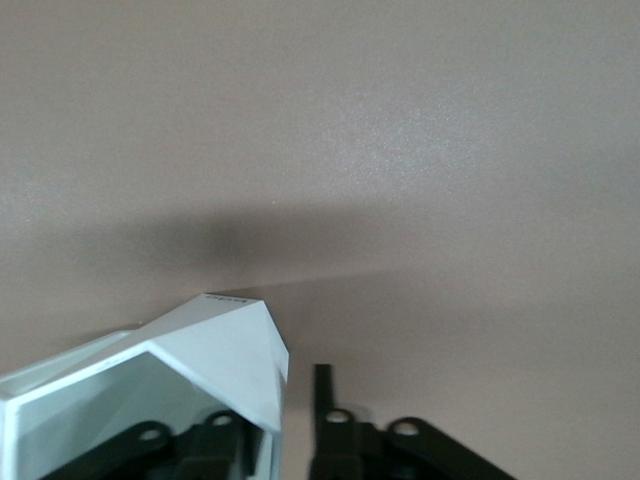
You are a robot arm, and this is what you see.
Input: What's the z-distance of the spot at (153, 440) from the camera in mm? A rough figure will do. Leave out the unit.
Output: 107
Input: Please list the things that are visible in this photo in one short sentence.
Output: The photo shows a white angular object, a pair of black gripper fingers and a plain greyish-beige surface.
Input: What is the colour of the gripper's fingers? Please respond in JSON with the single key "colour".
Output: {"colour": "black"}
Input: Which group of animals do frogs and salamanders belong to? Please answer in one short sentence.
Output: Frogs and salamanders are amphibians.
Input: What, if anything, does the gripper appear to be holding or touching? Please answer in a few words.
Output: Possibly the pale, angular object at left.
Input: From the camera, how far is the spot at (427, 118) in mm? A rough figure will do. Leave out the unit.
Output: 197
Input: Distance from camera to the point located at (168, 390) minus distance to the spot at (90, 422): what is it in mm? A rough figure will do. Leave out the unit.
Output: 46
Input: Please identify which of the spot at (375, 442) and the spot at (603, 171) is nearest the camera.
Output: spot at (375, 442)
